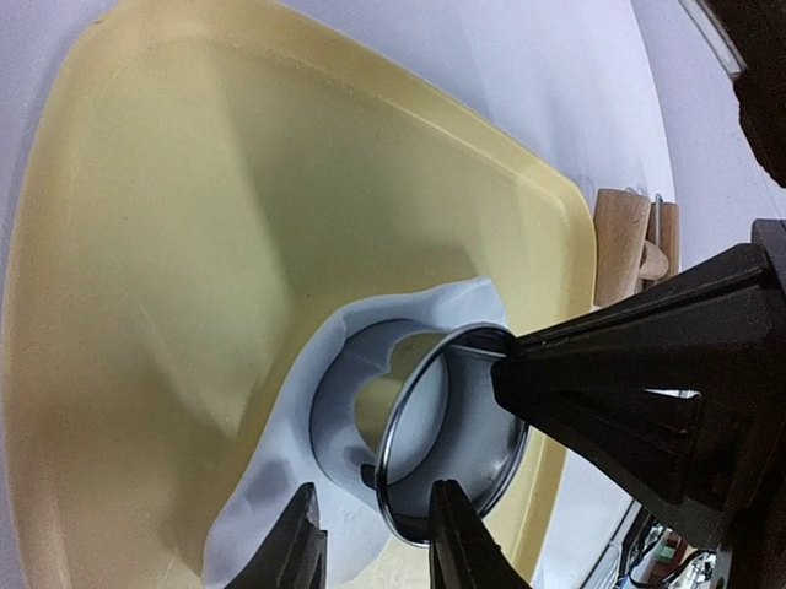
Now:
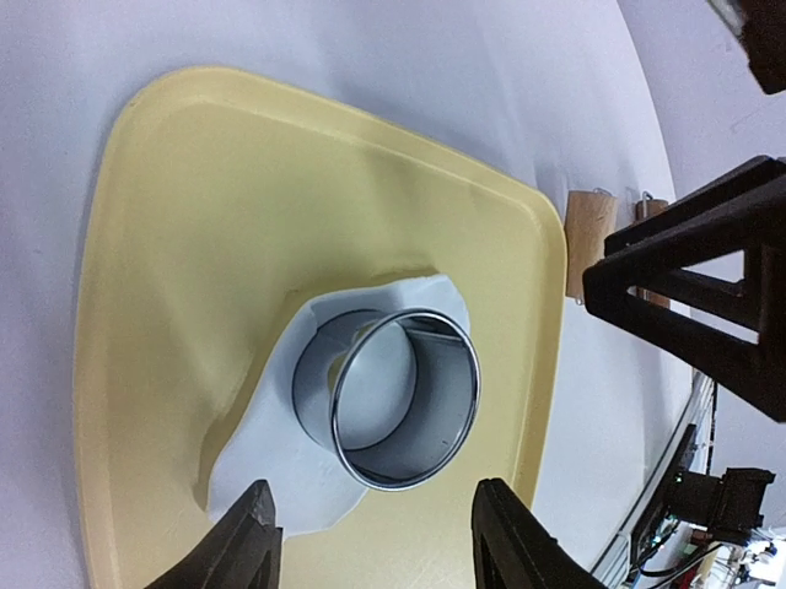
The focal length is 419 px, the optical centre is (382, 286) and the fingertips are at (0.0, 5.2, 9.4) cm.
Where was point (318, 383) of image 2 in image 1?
[343, 415]
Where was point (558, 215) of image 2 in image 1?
[589, 212]
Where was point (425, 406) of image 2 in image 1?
[461, 436]
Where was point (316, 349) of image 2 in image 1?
[341, 371]
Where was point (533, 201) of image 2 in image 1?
[565, 194]
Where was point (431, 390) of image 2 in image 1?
[469, 418]
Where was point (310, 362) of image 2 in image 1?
[334, 388]
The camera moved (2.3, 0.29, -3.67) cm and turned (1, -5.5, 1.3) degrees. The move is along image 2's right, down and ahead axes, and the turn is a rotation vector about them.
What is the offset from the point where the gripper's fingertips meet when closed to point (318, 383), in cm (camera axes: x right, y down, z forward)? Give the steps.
In image 1: (343, 415)
Lens distortion: small
Corrected for the turn = (343, 415) rotated by (-1, 5.5, -1.3) degrees = (386, 423)
Shift in x = 386 - 318 = 68 px
Pixels from centre = 386 - 382 = 4 px
Depth = (focal length · move right - pixels from centre · move ahead) / shift = (419 · 2.3 - 4 · (-3.67)) / 68 = (963.7 - (-14.68)) / 68 = 978.38 / 68 = 14.4 cm
Right of the camera = (x - centre x) · depth / focal length = (318 - 382) · 14.4 / 419 = -2.2 cm
Down from the camera = (y - centre y) · depth / focal length = (383 - 286) · 14.4 / 419 = 3.3 cm
From the fingertips = (right, down, depth) - fingertips = (-2.2, 3.3, 14.4) - (0.0, 5.2, 9.4) = (-2.2, -1.9, 5.0) cm
Between the fingers? no
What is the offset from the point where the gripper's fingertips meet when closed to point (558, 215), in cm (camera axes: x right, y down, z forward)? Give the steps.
In image 1: (589, 212)
Lens distortion: too large to triangulate
Depth by eye ≈ 21.8 cm
Right of the camera ≈ 9.8 cm
Down from the camera ≈ -4.0 cm
From the fingertips = (right, down, depth) - fingertips = (9.8, -4.0, 21.8) - (0.0, 5.2, 9.4) = (9.8, -9.2, 12.4) cm
Between the fingers? no
